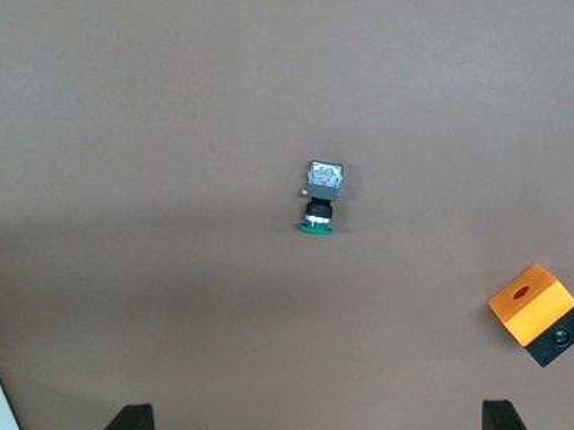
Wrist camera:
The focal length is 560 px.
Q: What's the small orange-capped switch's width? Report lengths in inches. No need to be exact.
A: 3 in
